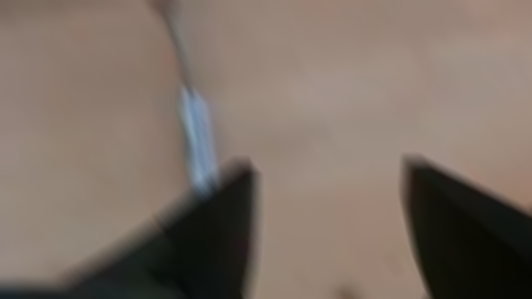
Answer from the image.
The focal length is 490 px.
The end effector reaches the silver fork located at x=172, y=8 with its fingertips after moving 5.0 cm left, 3.0 cm up and 7.0 cm forward.
